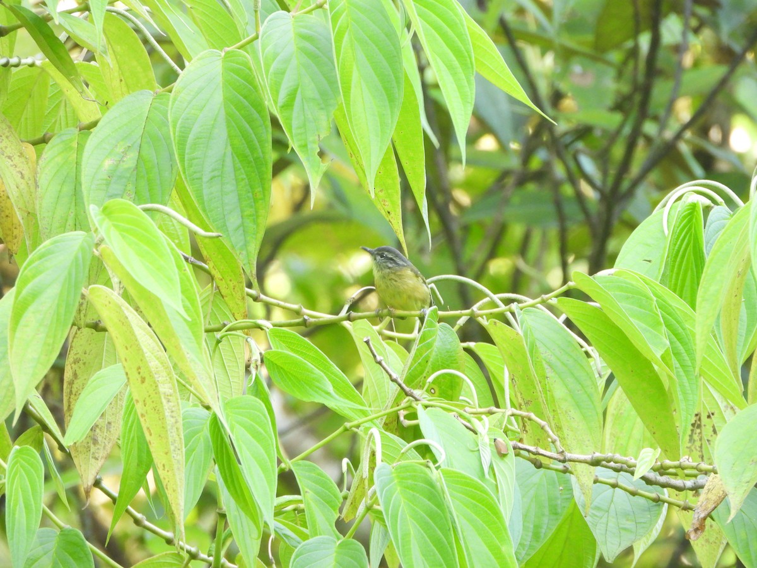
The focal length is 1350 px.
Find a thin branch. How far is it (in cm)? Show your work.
Pixel: (610, 466)
Edges: (512, 444), (701, 487)
Span in the image = √((701 − 512)² + (487 − 444)²) = 194 px
Real span ≈ 15.0 cm
Distance from the camera = focal length × real span / span in the image = 1350 × 15.0 / 194 = 104.4 cm
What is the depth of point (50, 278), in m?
0.883
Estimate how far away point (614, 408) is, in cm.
113.7
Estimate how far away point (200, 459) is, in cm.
97.3
